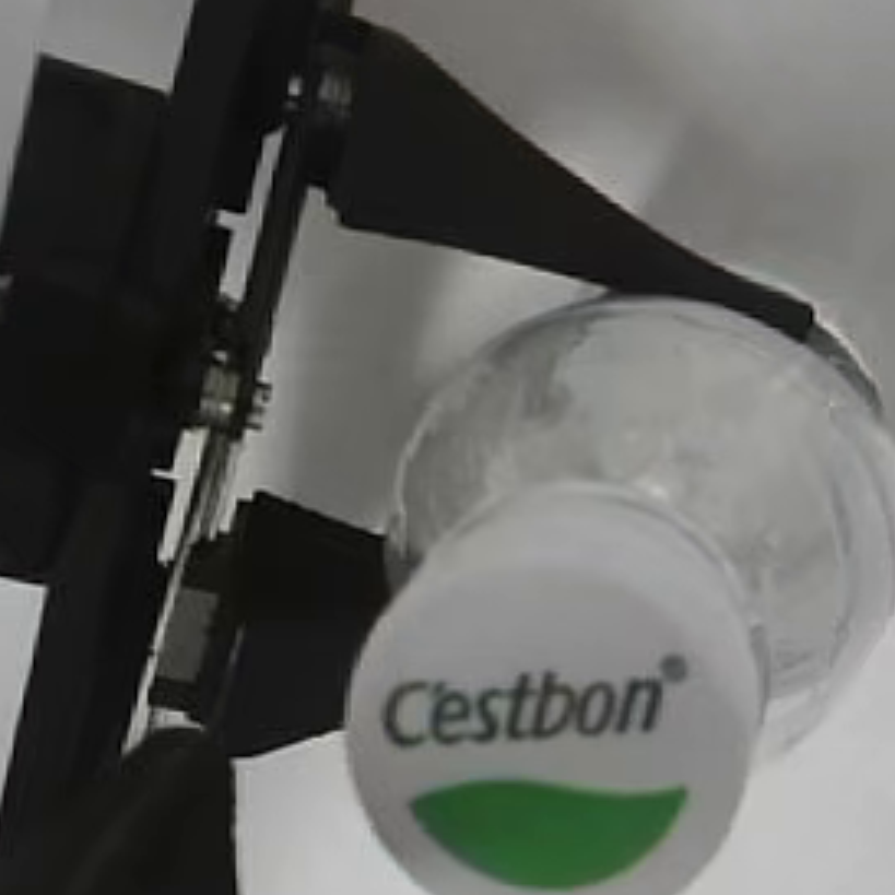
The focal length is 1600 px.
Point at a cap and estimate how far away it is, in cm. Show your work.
Location: (558, 693)
Opposite edges: (435, 894), (694, 535)
Size in pixels = √((694 − 435)² + (894 − 535)²) = 443 px
Actual size ≈ 3.5 cm
Depth = focal length × actual size / size in pixels = 1600 × 3.5 / 443 = 12.6 cm
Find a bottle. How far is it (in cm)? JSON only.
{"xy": [644, 532], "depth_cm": 12.9}
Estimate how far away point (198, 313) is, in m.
0.194
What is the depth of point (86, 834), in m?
0.099
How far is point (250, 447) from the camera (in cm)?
30.8
